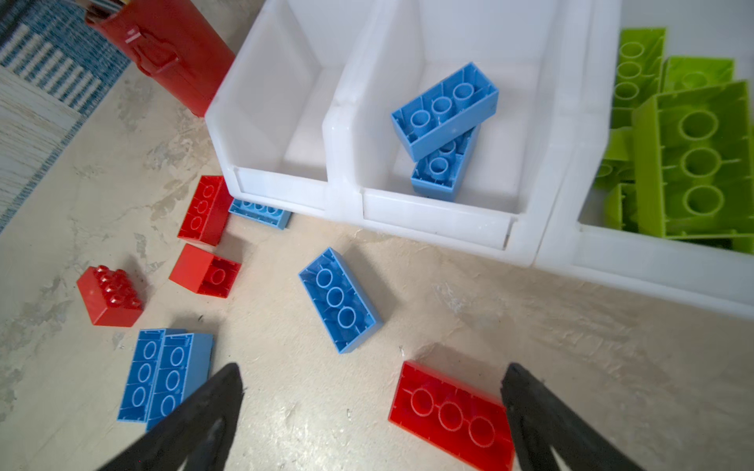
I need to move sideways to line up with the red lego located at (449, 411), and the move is 0.04 m to the right.
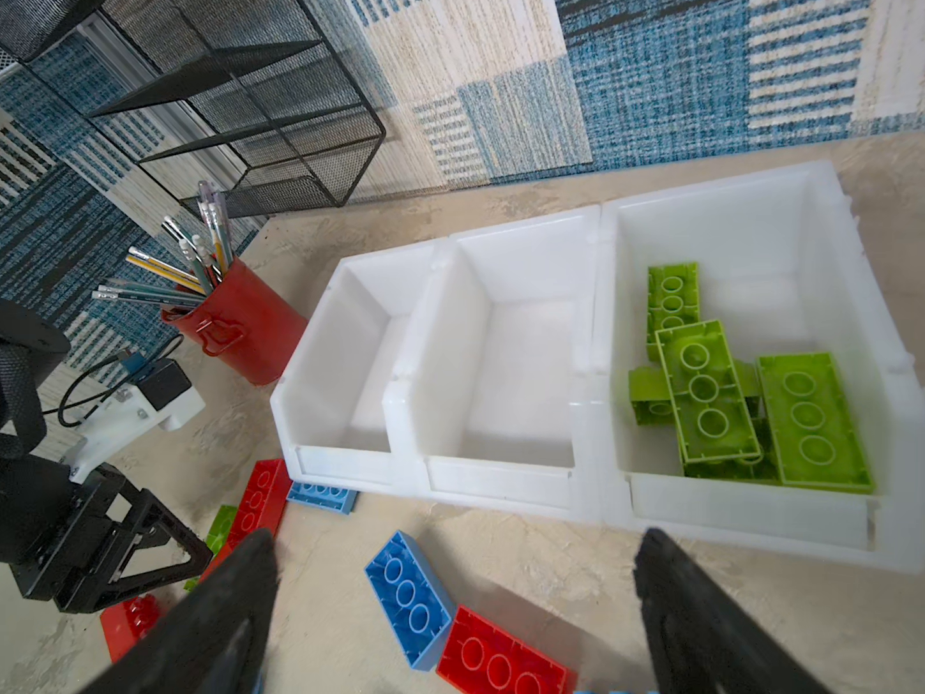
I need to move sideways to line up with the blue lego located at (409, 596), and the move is 0.03 m to the left.
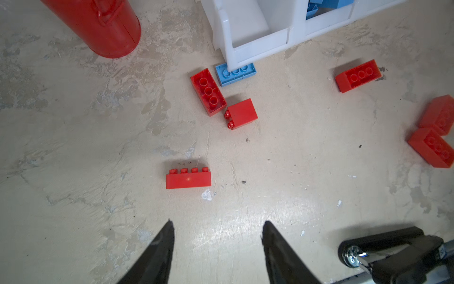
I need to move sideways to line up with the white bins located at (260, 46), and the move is 0.07 m to the right.
